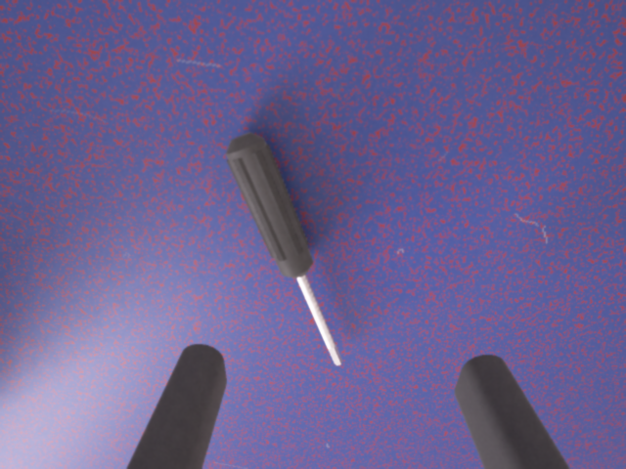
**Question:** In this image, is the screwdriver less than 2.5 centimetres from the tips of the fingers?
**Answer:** No

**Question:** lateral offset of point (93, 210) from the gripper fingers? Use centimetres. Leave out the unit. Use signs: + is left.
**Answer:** 8.6

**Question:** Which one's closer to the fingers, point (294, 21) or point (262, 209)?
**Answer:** point (262, 209)

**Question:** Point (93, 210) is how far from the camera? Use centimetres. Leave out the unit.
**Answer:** 11.5

